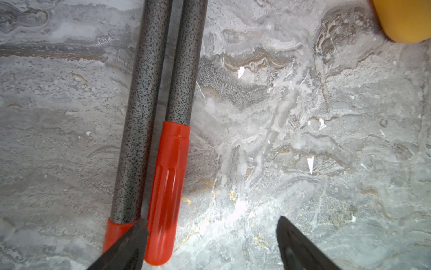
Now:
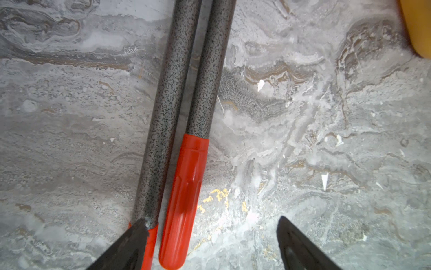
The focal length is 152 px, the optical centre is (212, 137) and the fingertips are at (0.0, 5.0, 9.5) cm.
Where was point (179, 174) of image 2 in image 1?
[160, 163]
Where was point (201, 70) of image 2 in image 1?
[177, 56]
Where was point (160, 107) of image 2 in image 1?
[135, 93]
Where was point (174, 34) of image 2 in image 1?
[146, 19]
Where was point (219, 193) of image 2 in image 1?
[205, 183]
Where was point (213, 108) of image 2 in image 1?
[192, 94]
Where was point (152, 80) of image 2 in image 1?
[129, 70]
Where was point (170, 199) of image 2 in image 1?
[152, 191]
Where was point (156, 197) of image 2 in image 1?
[135, 188]
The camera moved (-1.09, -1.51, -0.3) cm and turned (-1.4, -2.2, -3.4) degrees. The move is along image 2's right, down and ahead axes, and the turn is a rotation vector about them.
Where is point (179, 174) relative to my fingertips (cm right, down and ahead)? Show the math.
Match in image 1: (160, 163)
Lens distortion: small
Without the rotation = (160, 163) rotated by (1.4, 2.2, 3.4) degrees = (165, 156)
Parallax in y = 156 - 174 = -18 px
Pixels from centre = 156 - 137 = 19 px
Depth = (focal length * move down - pixels from centre * move ahead) / parallax = (152 * (-1.51) - 19 * (-0.3)) / (-18) = (-229.52 - (-5.7)) / (-18) = -223.82 / (-18) = 12.4 cm
Right of the camera ~ -2.6 cm
Down from the camera ~ 2.9 cm
Offset = (right, down, depth) - fingertips = (-2.6, 2.9, 12.4) - (0.0, 5.0, 9.5) = (-2.6, -2.1, 2.9) cm
Would the fingertips close on that exact spot? no
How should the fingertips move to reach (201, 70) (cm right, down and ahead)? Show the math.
Match in image 1: (177, 56)
Lens distortion: small
Without the rotation = (177, 56) rotated by (1.4, 2.2, 3.4) degrees = (188, 50)
Parallax in y = 50 - 70 = -20 px
Pixels from centre = 50 - 137 = -87 px
Depth = (focal length * move down - pixels from centre * move ahead) / parallax = (152 * (-1.51) - (-87) * (-0.3)) / (-20) = (-229.52 - 26.1) / (-20) = -255.62 / (-20) = 12.8 cm
Right of the camera ~ -0.9 cm
Down from the camera ~ -5.3 cm
Offset = (right, down, depth) - fingertips = (-0.9, -5.3, 12.8) - (0.0, 5.0, 9.5) = (-0.9, -10.3, 3.3) cm
Would the fingertips close on that exact spot? no
